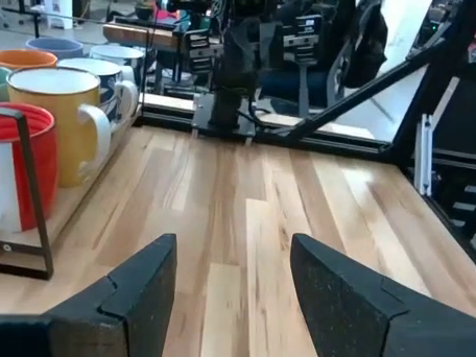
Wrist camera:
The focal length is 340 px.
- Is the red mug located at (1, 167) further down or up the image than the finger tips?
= up
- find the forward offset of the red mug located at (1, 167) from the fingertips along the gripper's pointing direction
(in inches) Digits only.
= 6.5
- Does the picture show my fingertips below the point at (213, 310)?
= no
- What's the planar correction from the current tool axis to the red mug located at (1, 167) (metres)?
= 0.178 left, 0.020 down
